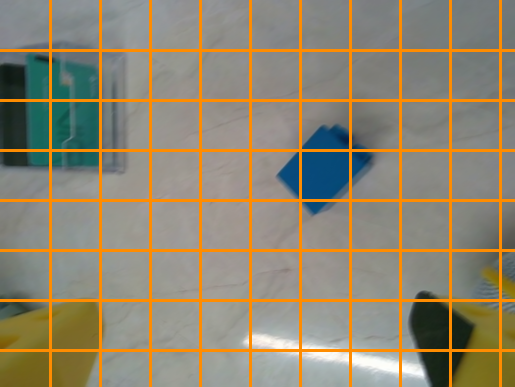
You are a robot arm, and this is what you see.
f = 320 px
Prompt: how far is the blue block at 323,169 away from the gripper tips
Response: 3.8 inches

